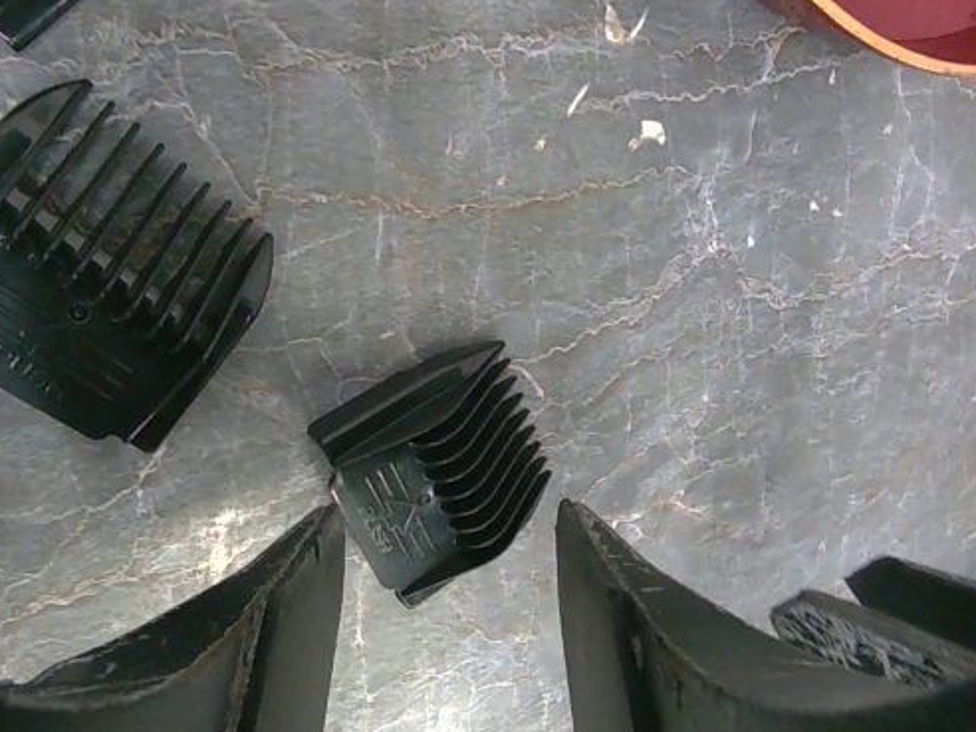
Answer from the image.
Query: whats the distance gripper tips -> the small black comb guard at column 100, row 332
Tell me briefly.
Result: Roughly 7 centimeters.
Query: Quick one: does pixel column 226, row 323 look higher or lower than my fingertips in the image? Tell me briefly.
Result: Pixel column 226, row 323 is higher in the image.
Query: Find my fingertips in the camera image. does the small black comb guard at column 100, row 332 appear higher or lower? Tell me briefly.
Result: In the camera image, the small black comb guard at column 100, row 332 appears higher than the fingertips.
